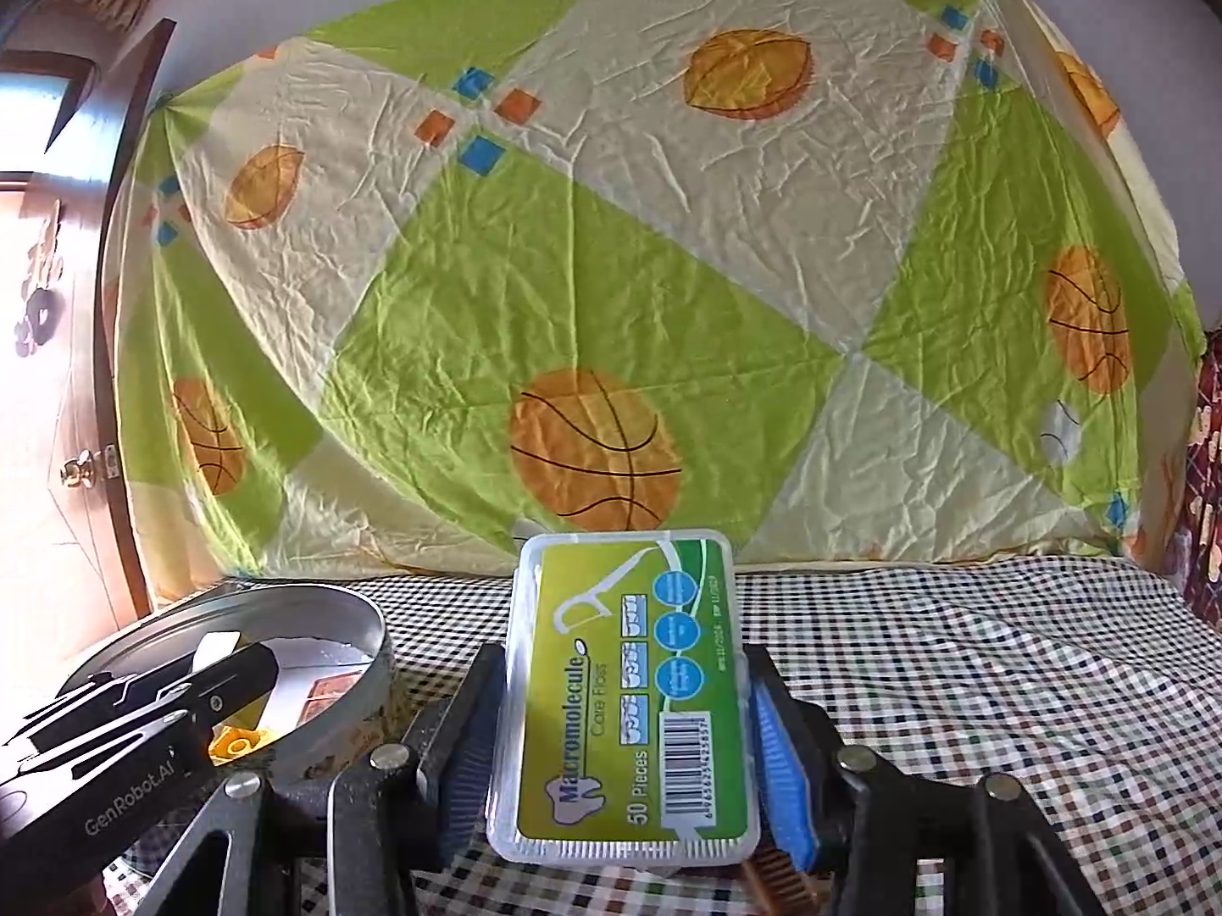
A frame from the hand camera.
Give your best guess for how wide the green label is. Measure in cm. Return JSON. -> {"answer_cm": 4.2}
